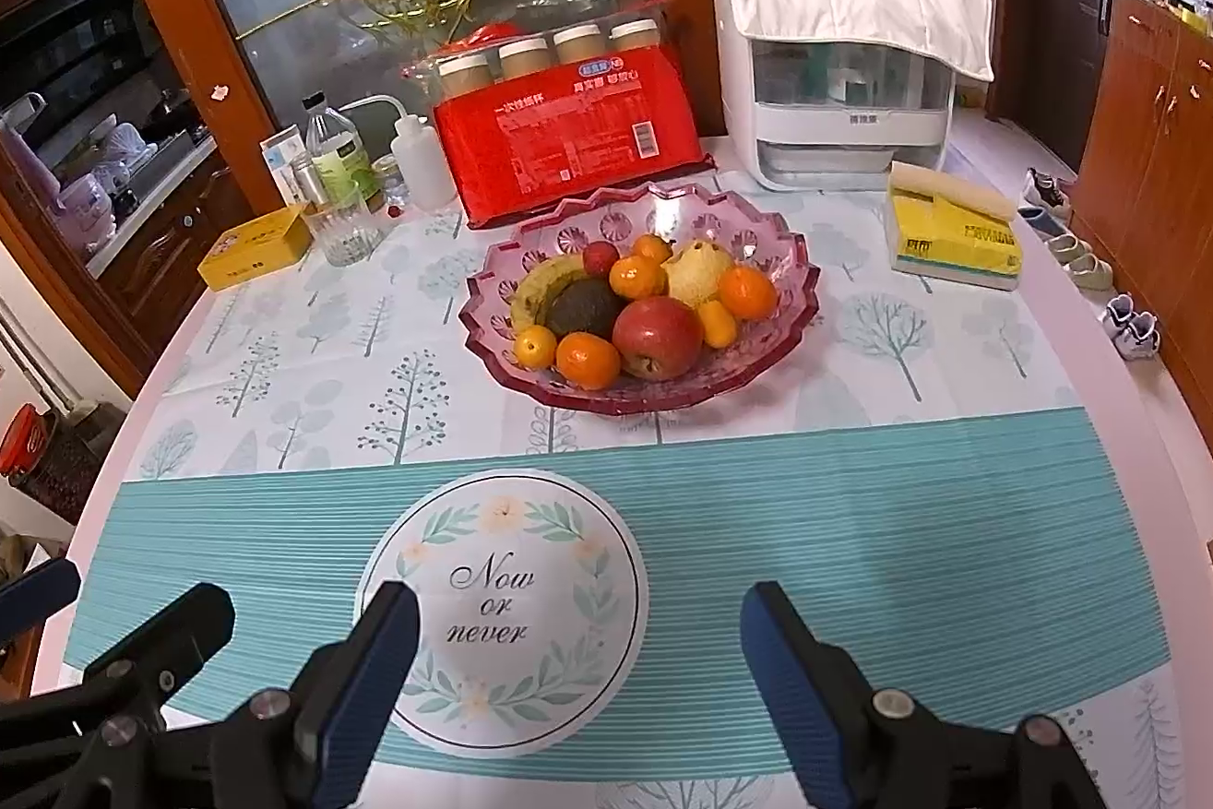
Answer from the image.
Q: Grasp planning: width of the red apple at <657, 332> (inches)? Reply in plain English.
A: Side to side, the width of the red apple at <657, 332> is about 2.6 in.
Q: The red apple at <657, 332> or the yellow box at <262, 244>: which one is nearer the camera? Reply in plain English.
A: Of the two, the red apple at <657, 332> and the yellow box at <262, 244>, the one nearest the camera is the red apple.
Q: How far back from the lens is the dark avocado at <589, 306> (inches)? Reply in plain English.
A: The range from the camera to the dark avocado at <589, 306> is 16.7 in.
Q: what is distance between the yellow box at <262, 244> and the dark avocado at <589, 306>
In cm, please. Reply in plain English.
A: The yellow box at <262, 244> and the dark avocado at <589, 306> sit about 53.6 cm from each other.
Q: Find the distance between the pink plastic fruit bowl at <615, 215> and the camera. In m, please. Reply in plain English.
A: From the lens, the pink plastic fruit bowl at <615, 215> is about 0.502 m away.
